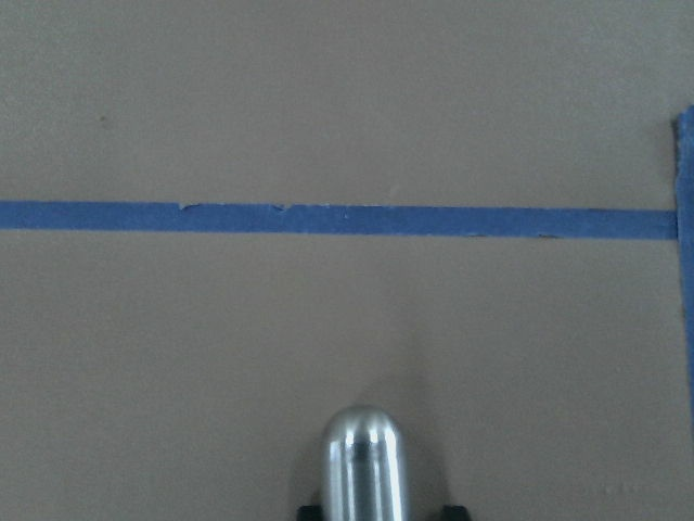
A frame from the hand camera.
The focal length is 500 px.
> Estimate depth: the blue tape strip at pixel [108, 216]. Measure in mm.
about 169 mm
